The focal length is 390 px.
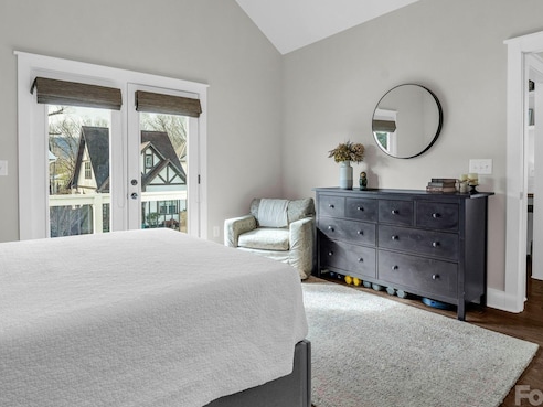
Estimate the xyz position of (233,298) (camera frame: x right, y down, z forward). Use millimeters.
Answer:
(-133, 331, 1386)

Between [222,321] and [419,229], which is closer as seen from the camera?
[222,321]

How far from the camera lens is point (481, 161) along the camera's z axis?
3.15 m

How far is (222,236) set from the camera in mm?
4561

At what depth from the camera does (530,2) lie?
9.28ft

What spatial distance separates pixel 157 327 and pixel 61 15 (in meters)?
3.25

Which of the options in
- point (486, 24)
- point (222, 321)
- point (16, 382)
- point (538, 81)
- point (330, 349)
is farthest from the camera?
point (538, 81)

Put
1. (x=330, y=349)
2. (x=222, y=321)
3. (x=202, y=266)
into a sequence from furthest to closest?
(x=330, y=349)
(x=202, y=266)
(x=222, y=321)

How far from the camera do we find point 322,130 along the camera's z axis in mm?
4505

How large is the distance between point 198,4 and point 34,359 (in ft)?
13.4

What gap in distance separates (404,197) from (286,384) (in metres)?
2.03

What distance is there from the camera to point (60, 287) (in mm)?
1382

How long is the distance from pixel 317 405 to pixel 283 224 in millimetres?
2530

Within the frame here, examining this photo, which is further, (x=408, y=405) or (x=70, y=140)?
(x=70, y=140)

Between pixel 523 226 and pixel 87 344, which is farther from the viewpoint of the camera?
pixel 523 226

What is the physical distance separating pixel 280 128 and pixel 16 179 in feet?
9.81

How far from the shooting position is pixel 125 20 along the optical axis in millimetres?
3675

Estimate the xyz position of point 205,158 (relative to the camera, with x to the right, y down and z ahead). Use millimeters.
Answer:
(-731, -509, 4341)

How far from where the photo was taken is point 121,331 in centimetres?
113

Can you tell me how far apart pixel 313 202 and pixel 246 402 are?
10.1ft

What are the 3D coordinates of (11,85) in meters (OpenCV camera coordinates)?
(-2.10, -0.96, 3.14)

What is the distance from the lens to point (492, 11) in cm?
303

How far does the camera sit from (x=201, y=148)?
431cm
